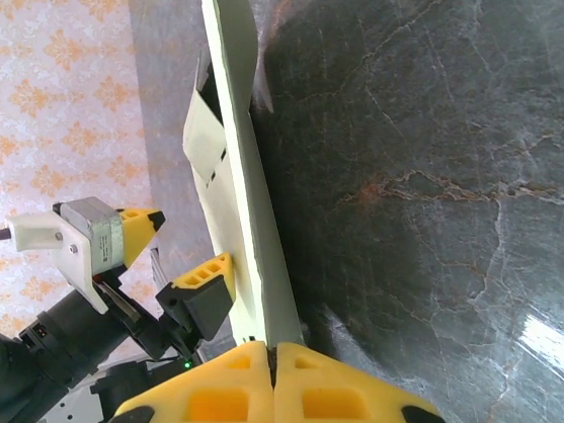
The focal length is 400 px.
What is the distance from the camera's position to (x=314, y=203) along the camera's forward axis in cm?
21.9

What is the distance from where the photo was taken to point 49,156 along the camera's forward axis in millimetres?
658

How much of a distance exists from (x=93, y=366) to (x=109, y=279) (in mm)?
64

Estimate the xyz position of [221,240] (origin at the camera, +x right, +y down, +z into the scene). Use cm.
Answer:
(-5.3, 2.5, 34.3)

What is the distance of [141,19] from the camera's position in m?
0.509

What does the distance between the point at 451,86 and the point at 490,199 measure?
0.039 metres

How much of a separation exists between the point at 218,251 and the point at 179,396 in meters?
0.304

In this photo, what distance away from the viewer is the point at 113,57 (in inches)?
25.40

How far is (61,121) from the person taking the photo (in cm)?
64.6

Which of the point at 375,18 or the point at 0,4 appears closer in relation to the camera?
the point at 375,18

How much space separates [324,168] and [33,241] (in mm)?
205

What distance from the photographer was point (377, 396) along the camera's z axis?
2.61 inches

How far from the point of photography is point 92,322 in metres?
0.282

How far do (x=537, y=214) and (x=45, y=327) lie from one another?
30.3cm

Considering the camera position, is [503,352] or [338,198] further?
[338,198]

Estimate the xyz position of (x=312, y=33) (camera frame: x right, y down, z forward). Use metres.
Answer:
(0.015, -0.086, 0.191)

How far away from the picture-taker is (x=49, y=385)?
0.894 ft

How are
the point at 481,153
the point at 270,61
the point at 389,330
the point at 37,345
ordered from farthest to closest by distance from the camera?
the point at 37,345 > the point at 270,61 > the point at 389,330 > the point at 481,153

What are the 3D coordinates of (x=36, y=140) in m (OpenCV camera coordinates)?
(-0.402, -0.117, 0.639)

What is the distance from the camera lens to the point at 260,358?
80mm

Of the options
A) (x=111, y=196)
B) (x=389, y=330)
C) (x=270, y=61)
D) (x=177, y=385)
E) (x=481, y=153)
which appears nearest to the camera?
(x=177, y=385)

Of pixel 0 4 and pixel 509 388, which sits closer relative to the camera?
pixel 509 388

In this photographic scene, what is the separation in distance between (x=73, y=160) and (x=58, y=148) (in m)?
0.031
